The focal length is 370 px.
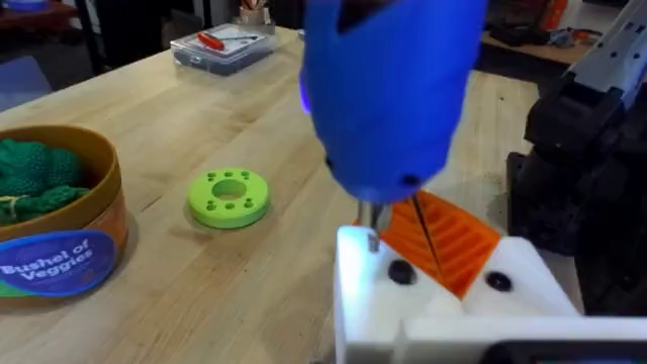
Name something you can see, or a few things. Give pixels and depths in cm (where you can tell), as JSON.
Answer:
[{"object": "bucket", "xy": [61, 228], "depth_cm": 25.6}, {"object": "lime-green disc", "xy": [229, 197], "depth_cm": 42.1}, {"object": "white holder", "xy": [445, 294]}]

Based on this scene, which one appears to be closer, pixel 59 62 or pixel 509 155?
pixel 509 155

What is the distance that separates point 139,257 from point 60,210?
0.360 ft

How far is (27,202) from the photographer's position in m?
0.277

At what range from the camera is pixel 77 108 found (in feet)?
1.831

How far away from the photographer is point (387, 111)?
0.077m

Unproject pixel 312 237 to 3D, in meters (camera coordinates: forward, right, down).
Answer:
(0.390, -0.008, 0.054)

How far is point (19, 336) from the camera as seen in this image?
0.911 ft

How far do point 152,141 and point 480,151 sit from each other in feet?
1.600

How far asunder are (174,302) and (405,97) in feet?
0.988

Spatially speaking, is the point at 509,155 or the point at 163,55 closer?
the point at 509,155

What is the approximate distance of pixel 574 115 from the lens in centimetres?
37.0

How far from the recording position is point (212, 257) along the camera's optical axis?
1.168 feet

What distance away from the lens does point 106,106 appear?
570mm

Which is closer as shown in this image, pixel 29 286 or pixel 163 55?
pixel 29 286

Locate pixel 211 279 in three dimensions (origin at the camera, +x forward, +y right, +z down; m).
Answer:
(0.336, -0.099, 0.085)

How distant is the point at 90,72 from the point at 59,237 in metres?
2.809

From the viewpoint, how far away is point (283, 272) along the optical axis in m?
0.350
